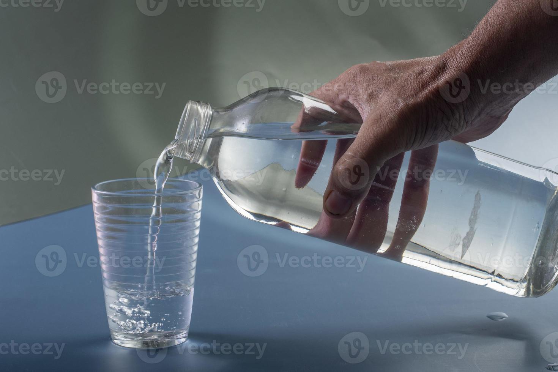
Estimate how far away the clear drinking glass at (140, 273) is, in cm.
103.4
